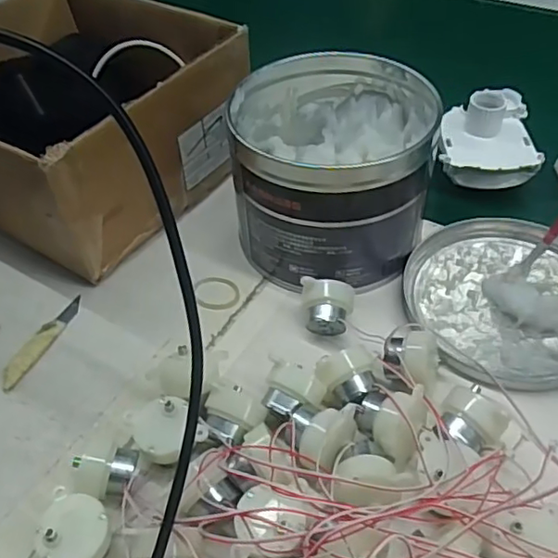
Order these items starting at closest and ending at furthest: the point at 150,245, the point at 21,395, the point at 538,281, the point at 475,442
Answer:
the point at 475,442 < the point at 21,395 < the point at 538,281 < the point at 150,245

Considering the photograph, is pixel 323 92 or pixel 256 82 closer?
pixel 256 82

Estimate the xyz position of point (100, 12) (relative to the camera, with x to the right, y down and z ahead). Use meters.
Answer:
(-0.148, -0.220, 0.485)

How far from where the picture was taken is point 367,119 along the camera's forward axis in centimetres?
41.2

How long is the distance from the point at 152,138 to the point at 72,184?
6.6 centimetres

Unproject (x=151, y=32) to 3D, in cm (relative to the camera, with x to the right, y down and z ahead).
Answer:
(-9.9, -19.1, 45.5)

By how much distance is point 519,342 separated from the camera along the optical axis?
35.1 centimetres

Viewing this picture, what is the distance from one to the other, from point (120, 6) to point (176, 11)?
2.45 inches

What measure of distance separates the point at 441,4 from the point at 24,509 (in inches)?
26.11

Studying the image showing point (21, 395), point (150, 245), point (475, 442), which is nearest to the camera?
point (475, 442)

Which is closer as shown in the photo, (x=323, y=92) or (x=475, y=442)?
(x=475, y=442)

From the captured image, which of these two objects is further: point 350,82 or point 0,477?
point 350,82

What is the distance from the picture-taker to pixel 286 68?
0.372 meters

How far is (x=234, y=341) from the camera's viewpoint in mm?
361

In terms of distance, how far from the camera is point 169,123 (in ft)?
1.262

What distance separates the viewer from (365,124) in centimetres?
41.3

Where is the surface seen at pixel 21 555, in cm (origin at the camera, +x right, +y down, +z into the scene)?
(-12.2, 13.1, 27.8)

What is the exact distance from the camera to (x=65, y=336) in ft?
1.213

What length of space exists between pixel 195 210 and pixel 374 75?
0.161m

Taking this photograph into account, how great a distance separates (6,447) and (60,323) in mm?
85

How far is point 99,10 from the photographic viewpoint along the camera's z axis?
48.5 cm

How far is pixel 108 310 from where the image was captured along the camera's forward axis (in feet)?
1.258

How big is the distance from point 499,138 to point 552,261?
0.362ft
